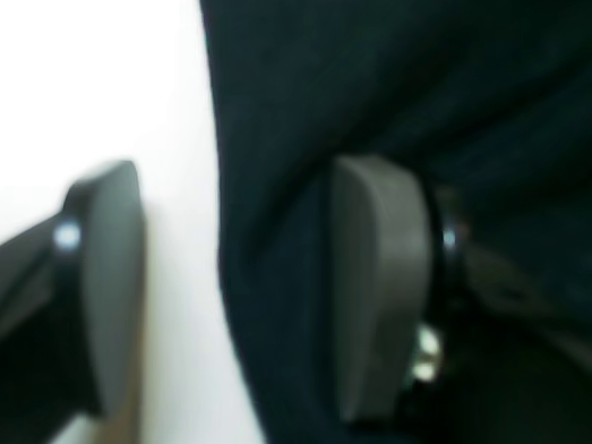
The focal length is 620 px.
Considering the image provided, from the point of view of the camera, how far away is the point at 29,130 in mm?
117

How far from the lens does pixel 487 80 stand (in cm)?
12.2

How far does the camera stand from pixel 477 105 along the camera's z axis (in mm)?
122

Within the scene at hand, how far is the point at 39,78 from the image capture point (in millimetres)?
118

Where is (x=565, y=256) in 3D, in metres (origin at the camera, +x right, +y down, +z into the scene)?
(0.051, 0.007, 0.122)

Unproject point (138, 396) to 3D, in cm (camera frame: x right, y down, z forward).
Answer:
(-3.1, 3.4, 11.6)

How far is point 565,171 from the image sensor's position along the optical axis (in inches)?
4.85

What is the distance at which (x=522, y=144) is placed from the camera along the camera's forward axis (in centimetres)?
12.2

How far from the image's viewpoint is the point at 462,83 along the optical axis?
0.122 meters

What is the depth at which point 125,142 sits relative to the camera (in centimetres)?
12.0

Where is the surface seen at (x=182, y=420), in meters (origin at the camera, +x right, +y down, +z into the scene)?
(-0.022, 0.038, 0.117)

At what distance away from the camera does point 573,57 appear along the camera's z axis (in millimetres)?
125
